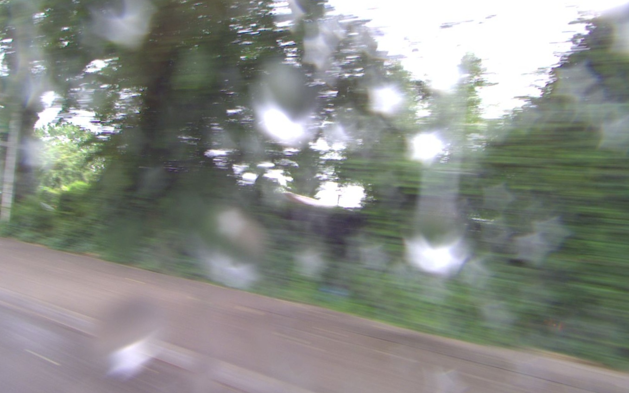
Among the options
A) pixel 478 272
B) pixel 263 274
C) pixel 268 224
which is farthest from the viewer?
pixel 268 224

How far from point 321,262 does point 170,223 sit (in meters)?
4.18

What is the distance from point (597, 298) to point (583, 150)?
2.04 m

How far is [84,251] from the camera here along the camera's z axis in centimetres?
1231

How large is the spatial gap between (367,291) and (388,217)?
4.55ft

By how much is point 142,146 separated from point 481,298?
327 inches

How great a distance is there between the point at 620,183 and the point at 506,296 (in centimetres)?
216

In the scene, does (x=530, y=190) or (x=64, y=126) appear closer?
(x=530, y=190)

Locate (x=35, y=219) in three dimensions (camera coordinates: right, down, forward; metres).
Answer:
(-8.75, 0.69, 13.76)

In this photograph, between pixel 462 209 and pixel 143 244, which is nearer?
pixel 462 209

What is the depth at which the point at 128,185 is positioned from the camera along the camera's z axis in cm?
1179

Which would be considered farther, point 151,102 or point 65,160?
point 65,160

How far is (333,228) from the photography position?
12536 millimetres

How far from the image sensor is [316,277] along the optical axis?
360 inches

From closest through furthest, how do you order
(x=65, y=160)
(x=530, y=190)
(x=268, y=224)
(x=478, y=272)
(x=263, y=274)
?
(x=530, y=190) → (x=478, y=272) → (x=263, y=274) → (x=268, y=224) → (x=65, y=160)

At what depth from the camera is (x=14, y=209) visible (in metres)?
14.3

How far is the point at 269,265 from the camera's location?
9.66 metres

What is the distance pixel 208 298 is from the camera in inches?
321

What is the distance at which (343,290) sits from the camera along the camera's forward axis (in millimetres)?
10104

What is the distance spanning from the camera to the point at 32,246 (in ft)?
42.4

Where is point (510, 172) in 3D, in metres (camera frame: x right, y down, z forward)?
(3.04, -0.34, 7.39)

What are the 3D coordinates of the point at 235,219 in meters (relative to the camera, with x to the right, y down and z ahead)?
(-1.85, 0.51, 10.53)

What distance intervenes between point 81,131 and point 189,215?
19.0 ft
